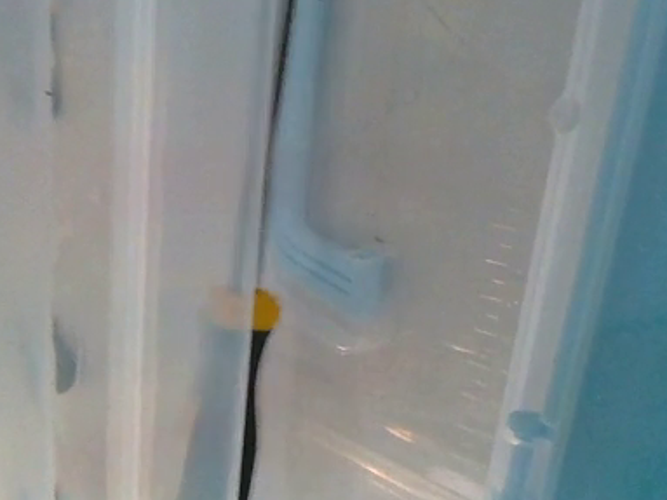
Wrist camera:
<question>What's the camera's distance to the surface at (103,408), in cm? A rough figure will do. Just the number.</question>
<answer>34</answer>
<question>What's the camera's distance to the surface at (666,162), in cm? A rough figure will do. Just the number.</question>
<answer>16</answer>
<question>What's the camera's distance to the surface at (500,72), in cm? A rough figure will do. Just the number.</question>
<answer>18</answer>
<question>What's the camera's distance to the surface at (619,340), in cm? A rough figure will do. Just the number.</question>
<answer>17</answer>
<question>What's the camera's distance to the surface at (627,324), in cm? A rough figure will do. Just the number.</question>
<answer>16</answer>
<question>What's the camera's distance to the surface at (573,497), in cm? A rough figure will do. Just the number.</question>
<answer>18</answer>
<question>Compute the norm of the vector from the surface at (103,408) to the surface at (573,497). Measure in cm. A rough figure will do. Just the number.</question>
<answer>25</answer>
<question>Where along the depth axis is the surface at (469,392), counting from the camera, in cm? A rough figure will do. Just the number.</question>
<answer>20</answer>
